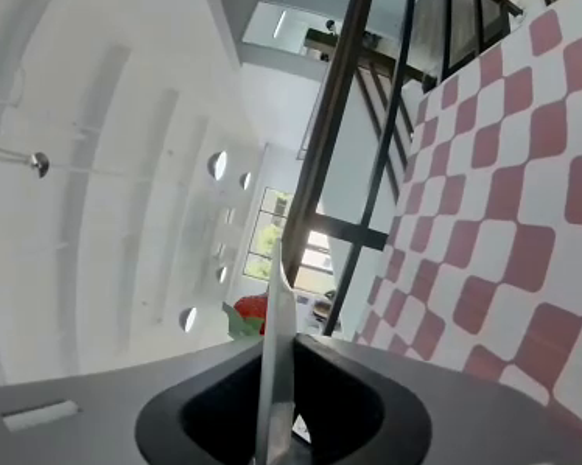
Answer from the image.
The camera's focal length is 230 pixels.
Report the depth value at the point at (506, 167).
A: 26 in
B: 17 in
C: 11 in
C
What depth would a depth sensor at the camera report for the point at (287, 157)?
A: 229 in
B: 140 in
C: 86 in
D: 374 in
A
Camera-to-point at (310, 42) range?
A: 53 in
B: 75 in
C: 106 in
B
